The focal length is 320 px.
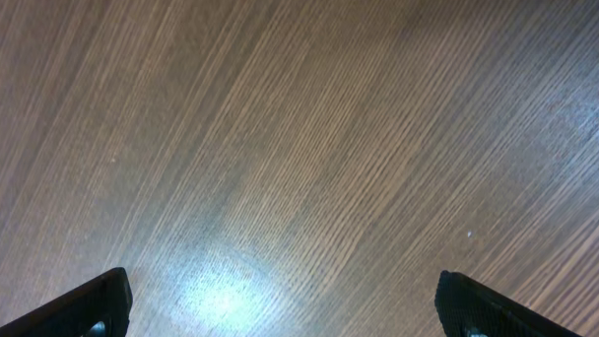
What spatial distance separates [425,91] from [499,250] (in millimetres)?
121

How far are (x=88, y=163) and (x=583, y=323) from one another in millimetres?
390

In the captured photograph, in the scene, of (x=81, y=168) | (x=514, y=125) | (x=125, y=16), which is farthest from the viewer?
(x=81, y=168)

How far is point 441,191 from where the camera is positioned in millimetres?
222

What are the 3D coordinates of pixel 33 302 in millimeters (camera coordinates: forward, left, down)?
(296, 253, 127)

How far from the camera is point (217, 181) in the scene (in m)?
0.249

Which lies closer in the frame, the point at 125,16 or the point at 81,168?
the point at 125,16

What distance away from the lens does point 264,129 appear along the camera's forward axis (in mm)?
237

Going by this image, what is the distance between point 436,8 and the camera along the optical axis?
0.208m

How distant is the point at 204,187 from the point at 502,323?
0.715 feet

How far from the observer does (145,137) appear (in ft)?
0.832

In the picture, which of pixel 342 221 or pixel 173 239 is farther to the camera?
pixel 173 239

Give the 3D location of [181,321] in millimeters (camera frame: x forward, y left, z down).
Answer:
(271, 101, 132)

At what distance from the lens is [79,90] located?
258 mm

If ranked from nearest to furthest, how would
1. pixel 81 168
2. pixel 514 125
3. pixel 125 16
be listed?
pixel 514 125 → pixel 125 16 → pixel 81 168

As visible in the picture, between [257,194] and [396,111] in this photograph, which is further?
[257,194]

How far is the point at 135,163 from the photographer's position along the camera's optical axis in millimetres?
258

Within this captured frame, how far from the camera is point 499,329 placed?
0.070 m

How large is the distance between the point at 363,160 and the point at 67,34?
25.8cm

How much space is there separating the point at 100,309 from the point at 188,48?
20.7cm

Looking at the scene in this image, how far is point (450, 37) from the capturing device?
20.9 cm

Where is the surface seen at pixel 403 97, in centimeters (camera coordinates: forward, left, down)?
(21.8, -7.1, -4.9)

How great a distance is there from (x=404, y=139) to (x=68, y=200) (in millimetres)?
285
